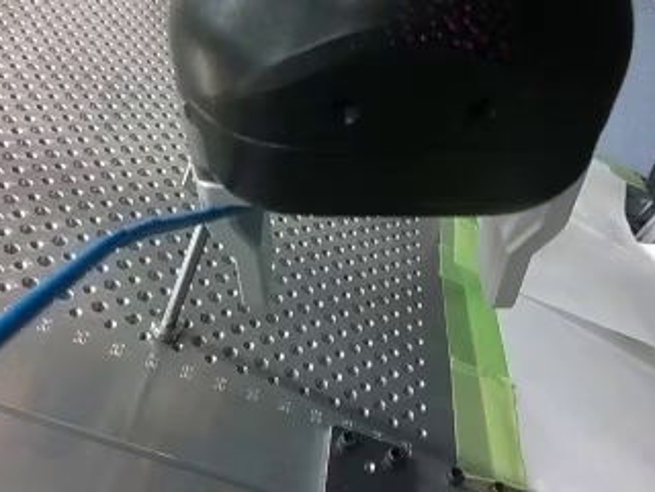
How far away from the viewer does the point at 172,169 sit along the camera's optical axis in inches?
19.35

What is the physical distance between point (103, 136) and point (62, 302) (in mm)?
177

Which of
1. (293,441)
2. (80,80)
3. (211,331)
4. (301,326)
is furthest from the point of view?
(80,80)

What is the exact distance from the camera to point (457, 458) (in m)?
0.38

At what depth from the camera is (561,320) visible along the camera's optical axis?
0.56 metres

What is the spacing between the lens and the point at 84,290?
0.37 metres

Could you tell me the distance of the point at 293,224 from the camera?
0.50m

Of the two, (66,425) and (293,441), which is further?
(293,441)

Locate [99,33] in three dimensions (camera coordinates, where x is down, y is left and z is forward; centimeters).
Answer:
(-20.2, 21.7, 60.3)

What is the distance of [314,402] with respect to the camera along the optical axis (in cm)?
37.2

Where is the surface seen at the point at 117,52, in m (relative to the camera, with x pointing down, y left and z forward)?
(-0.181, 0.196, 0.592)

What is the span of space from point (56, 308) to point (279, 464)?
0.15 metres

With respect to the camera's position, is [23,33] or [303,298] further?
[23,33]

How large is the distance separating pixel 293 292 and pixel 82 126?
0.693 ft

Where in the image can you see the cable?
(21, 308)

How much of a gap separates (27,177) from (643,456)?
19.08 inches

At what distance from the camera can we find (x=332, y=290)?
457 millimetres

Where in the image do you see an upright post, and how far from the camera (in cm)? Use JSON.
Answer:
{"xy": [181, 281], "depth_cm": 34.2}

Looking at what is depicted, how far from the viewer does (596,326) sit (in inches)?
22.66
